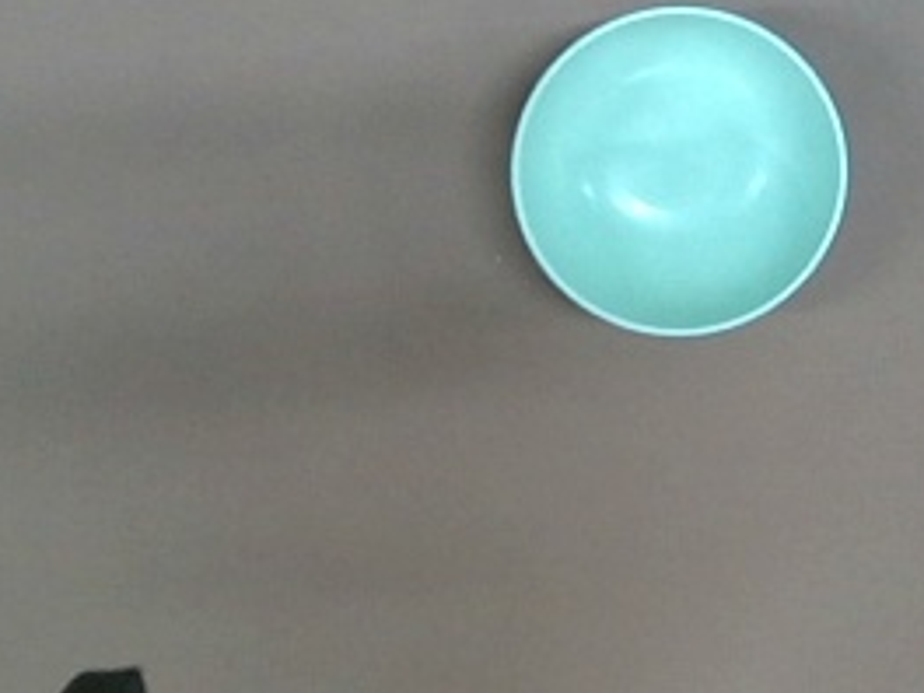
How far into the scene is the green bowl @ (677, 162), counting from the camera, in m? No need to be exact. About 0.58 m
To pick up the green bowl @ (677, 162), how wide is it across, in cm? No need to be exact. About 14 cm
